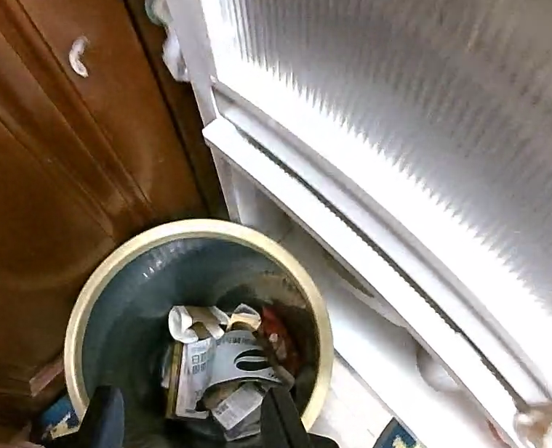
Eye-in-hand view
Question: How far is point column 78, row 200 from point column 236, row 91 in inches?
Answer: roughly 6.5 inches

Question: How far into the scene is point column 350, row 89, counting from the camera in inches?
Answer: roughly 6.6 inches

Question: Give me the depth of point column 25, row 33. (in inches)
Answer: roughly 7.4 inches

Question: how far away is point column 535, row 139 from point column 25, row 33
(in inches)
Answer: roughly 8.7 inches

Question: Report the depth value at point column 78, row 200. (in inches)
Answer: roughly 12.2 inches

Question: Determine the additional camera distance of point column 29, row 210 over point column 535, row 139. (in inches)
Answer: roughly 6.4 inches

